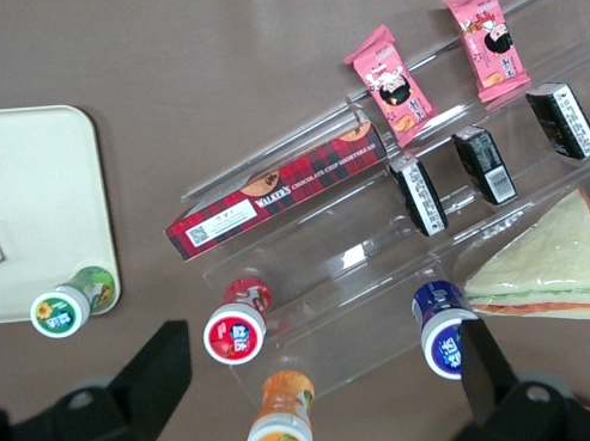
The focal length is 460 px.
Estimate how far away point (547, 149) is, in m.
0.583
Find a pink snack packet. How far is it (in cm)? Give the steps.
Position in the image: (500, 72)
Endpoints: (466, 47), (508, 30)
Span in pixels = sqrt((508 - 466)^2 + (47 - 30)^2) = 45 px
Actual span: about 4.9 cm
Distance = focal length * actual span / span in pixels = 460 * 4.9 / 45 = 50.1 cm
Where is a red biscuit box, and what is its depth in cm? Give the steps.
Position in the image: (229, 212)
Endpoints: (171, 242), (379, 136)
Span in pixels = sqrt((379 - 171)^2 + (242 - 136)^2) = 233 px
Actual span: about 23.9 cm
Distance = focal length * actual span / span in pixels = 460 * 23.9 / 233 = 47.2 cm
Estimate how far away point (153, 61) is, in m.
0.550
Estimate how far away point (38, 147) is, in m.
0.558
